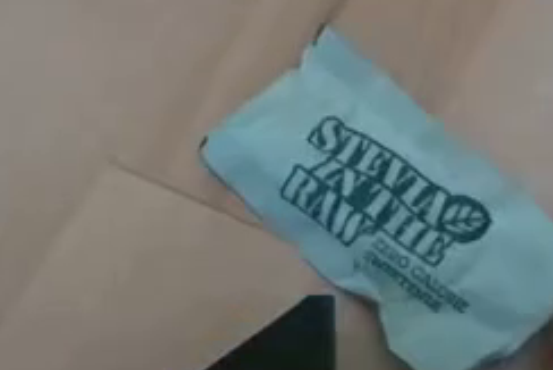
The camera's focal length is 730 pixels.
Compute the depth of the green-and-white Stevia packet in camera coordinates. Somewhere near 11.4 cm.
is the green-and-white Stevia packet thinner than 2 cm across No.
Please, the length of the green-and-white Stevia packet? 5.9 cm.
